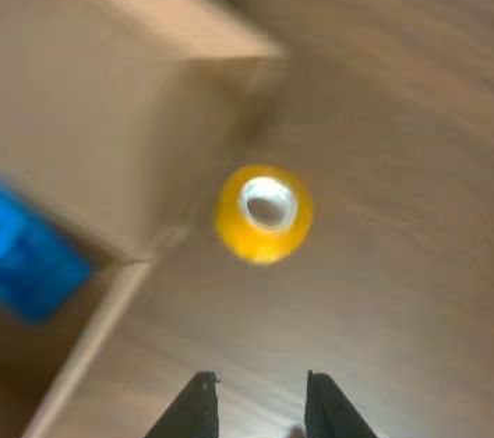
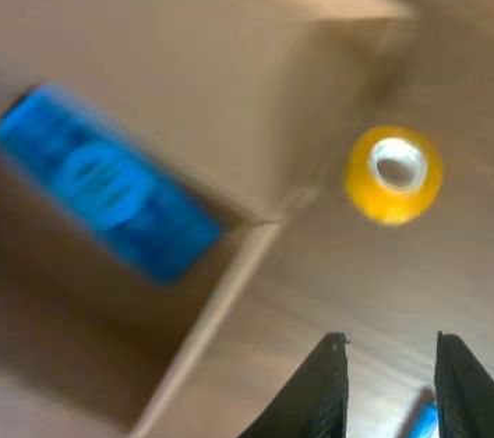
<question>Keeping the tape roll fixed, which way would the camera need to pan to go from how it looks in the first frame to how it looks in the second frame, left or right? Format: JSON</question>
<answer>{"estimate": "left"}</answer>
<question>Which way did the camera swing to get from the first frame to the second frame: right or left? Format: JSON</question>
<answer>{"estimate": "left"}</answer>
